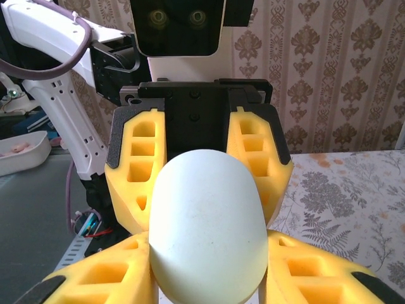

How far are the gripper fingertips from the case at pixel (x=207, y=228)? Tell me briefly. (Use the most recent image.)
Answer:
1.8 cm in a straight line.
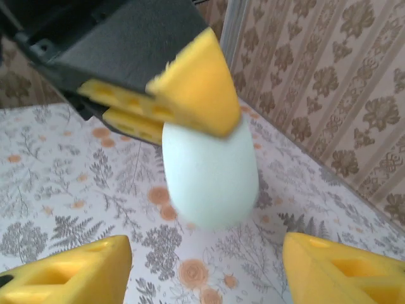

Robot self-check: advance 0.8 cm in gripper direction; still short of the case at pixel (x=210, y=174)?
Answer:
Yes.
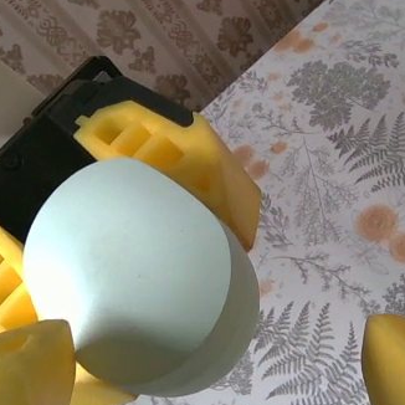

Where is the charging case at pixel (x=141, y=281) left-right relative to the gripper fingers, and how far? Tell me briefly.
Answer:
About 1.5 cm to the left.
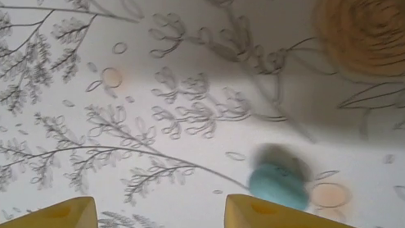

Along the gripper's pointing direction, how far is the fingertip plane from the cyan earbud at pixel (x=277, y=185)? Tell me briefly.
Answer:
2.1 cm from the fingertips.
